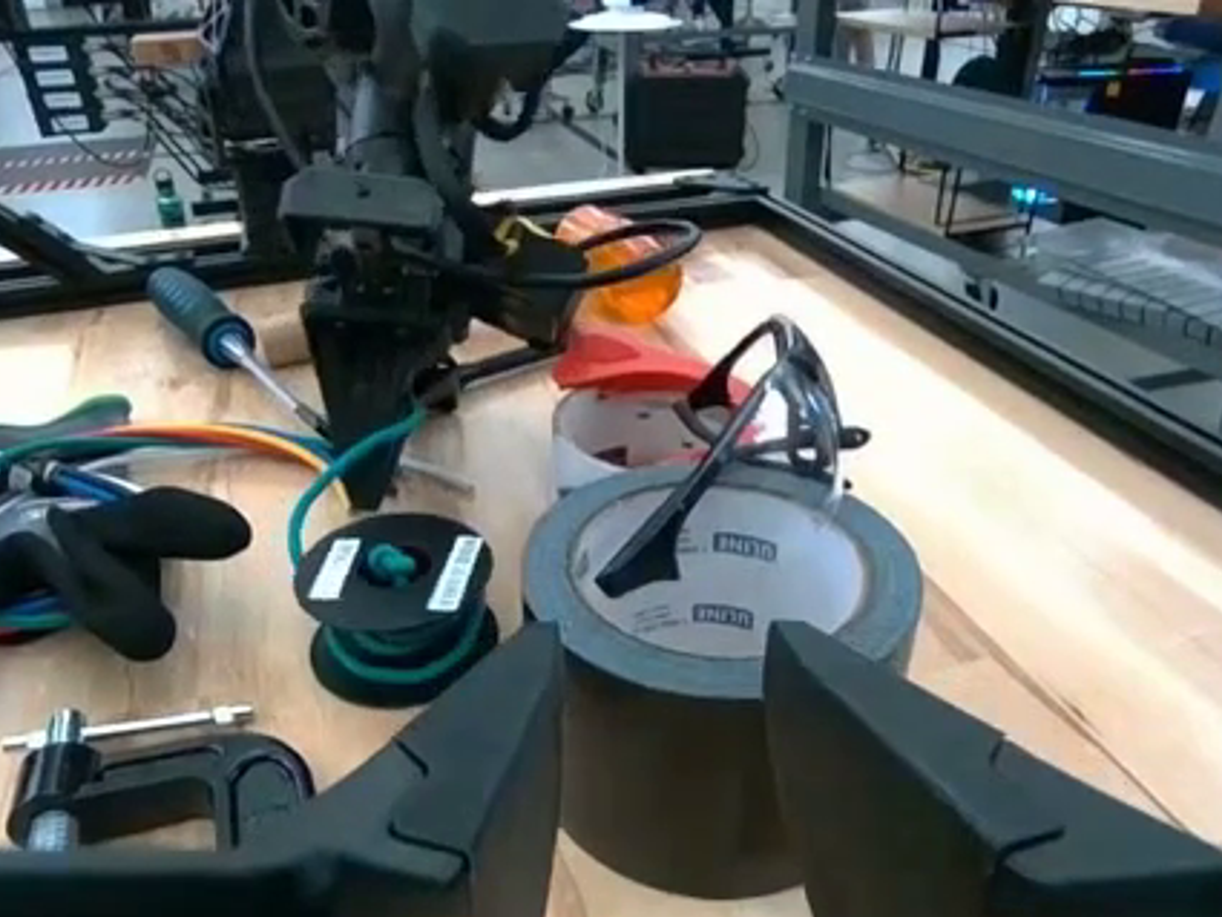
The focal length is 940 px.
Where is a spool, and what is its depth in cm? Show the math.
Pixel: (392, 576)
Edges: (310, 617), (485, 603)
Apparent size = sqrt((485 - 310)^2 + (617 - 603)^2) = 176 px
Actual size ≈ 6.0 cm
Depth = focal length * actual size / apparent size = 940 * 6.0 / 176 = 32.0 cm
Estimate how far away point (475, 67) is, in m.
0.350
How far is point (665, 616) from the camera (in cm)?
27.3
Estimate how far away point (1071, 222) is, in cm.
172.0
